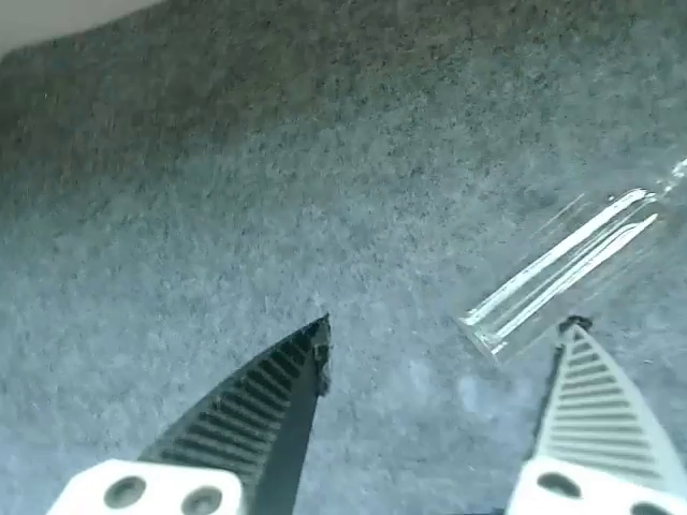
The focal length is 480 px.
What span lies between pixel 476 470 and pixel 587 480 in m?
0.151

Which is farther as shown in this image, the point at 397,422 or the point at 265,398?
the point at 397,422

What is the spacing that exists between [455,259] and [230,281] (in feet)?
0.411

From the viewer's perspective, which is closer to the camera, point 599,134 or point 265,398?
point 265,398

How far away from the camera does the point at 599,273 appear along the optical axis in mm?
202

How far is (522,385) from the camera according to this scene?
0.678 feet

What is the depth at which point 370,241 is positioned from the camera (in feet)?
0.796

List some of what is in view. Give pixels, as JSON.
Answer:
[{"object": "fallen clear plastic bottle", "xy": [569, 252]}]

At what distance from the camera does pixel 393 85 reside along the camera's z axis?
0.251 m

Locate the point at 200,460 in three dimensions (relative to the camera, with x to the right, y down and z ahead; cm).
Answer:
(-2.5, 3.5, 8.4)

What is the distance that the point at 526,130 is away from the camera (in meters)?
0.222

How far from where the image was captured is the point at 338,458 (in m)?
0.234

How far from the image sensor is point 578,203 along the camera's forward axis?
20.9 cm

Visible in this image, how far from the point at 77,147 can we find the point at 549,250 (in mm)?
306

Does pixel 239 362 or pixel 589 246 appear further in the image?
pixel 239 362

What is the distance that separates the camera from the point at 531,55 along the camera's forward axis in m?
0.226

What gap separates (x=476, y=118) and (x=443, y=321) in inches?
3.84

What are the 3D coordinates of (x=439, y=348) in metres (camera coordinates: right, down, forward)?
(0.044, 0.041, 0.222)
